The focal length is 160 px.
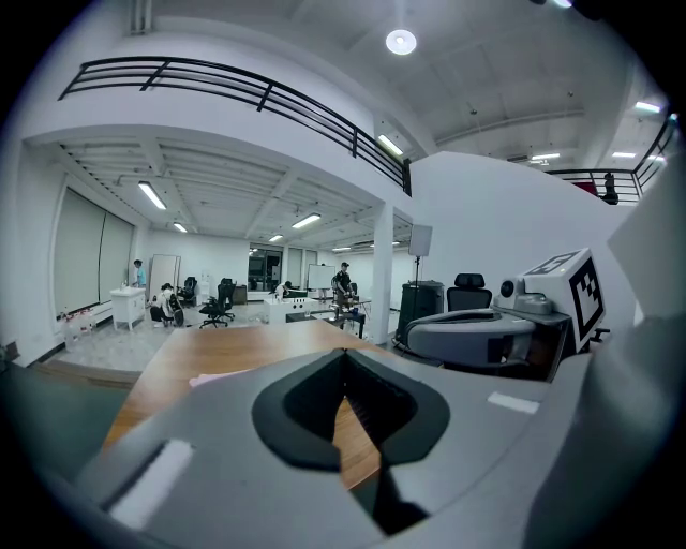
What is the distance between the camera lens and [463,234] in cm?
241.5

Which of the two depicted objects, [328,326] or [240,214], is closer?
[328,326]

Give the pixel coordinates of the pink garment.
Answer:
(209, 379)

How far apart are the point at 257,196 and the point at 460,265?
4057 millimetres

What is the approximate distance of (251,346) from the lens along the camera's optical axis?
2.209ft

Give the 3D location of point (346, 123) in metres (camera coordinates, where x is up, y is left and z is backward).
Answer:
(2.447, -0.098, -2.127)

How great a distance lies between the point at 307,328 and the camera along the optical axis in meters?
1.021

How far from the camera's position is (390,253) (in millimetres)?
2603

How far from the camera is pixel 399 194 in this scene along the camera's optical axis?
9.171 feet

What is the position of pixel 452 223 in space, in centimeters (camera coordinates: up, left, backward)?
(87.6, -204.6, -255.2)

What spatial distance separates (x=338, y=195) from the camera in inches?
115.53

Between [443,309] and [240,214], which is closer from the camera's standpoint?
[443,309]

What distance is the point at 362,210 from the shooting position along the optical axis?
3575mm

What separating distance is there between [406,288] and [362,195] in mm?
1574

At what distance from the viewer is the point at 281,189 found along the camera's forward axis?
2354 mm

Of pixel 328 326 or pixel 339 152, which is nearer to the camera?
pixel 328 326

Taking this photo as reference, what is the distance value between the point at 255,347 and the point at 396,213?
123.85 inches

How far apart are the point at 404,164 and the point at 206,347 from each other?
4.498 meters
